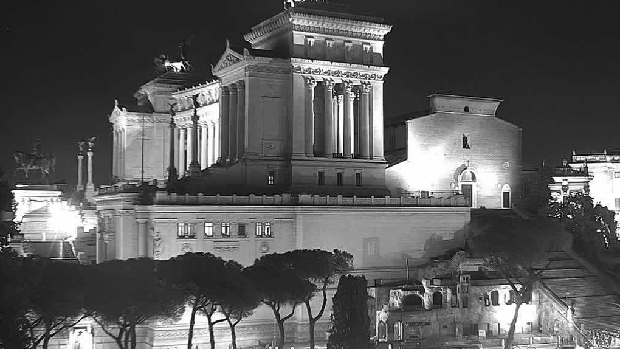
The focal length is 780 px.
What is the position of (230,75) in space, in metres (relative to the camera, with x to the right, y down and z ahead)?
(-7.75, -9.72, 76.19)

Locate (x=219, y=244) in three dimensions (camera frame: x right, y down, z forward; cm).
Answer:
(-735, 568, 6328)

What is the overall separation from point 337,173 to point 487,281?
1796cm

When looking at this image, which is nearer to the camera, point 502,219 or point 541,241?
point 541,241

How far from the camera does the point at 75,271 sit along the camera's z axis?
157 feet

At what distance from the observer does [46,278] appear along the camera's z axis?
4620cm

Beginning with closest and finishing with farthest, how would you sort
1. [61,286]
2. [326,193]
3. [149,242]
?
[61,286], [149,242], [326,193]

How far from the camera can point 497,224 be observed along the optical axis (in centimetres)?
7150

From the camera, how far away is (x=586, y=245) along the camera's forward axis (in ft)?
252

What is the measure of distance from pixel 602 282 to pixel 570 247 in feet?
16.1

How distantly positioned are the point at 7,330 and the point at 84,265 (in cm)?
876

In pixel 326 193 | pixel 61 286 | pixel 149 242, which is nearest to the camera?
pixel 61 286

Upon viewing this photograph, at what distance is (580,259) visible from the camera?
73344mm

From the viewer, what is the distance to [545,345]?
62.0 metres

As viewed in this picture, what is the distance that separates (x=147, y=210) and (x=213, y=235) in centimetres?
565

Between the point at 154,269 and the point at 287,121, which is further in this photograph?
the point at 287,121

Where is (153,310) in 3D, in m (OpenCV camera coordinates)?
(-9.31, 8.12, 46.63)

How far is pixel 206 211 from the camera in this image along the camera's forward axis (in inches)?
2492

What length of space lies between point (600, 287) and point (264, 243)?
30226 millimetres

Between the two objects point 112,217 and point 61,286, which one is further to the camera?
point 112,217

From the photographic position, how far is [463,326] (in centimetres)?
6425

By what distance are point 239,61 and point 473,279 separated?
2963 centimetres

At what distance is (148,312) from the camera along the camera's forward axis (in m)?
46.5
